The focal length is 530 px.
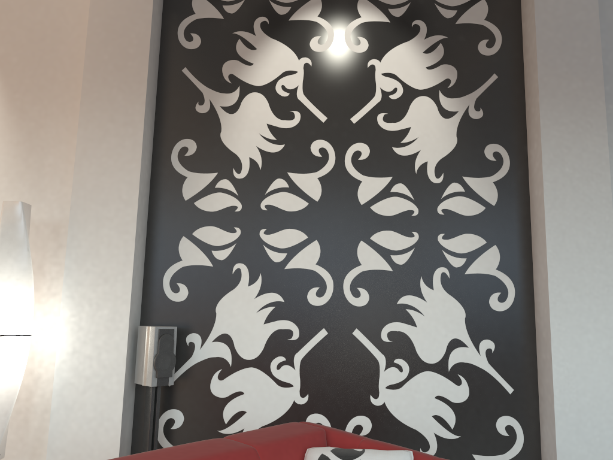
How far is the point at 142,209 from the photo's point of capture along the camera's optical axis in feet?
10.6

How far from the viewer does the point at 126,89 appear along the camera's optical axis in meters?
3.26

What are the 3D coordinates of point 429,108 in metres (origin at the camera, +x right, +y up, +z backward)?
(0.80, 0.79, -3.44)

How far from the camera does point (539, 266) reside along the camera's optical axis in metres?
3.18

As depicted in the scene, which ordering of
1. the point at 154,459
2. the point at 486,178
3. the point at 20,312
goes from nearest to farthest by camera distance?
the point at 154,459 → the point at 20,312 → the point at 486,178

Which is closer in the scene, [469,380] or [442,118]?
[469,380]

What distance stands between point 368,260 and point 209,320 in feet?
3.41

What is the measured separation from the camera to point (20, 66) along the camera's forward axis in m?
3.50

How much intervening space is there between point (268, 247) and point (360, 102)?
1.11 m

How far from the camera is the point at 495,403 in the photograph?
10.3 feet

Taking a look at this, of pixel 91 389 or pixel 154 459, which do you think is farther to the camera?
pixel 91 389

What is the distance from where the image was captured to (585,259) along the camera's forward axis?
308cm

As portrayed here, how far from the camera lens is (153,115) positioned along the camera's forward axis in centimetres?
341

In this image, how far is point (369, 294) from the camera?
3251 mm

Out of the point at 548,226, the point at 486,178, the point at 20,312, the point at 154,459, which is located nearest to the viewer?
the point at 154,459

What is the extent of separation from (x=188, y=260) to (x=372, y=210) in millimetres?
1186

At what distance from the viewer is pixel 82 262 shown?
309cm

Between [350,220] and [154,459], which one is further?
[350,220]

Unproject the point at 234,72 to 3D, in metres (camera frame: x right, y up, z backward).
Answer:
(-0.47, 1.03, -3.49)

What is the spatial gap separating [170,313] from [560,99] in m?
2.70

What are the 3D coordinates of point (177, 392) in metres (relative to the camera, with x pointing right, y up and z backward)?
(-0.77, -0.97, -3.16)

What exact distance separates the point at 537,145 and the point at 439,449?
1.91 m

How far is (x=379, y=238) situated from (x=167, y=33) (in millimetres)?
1953
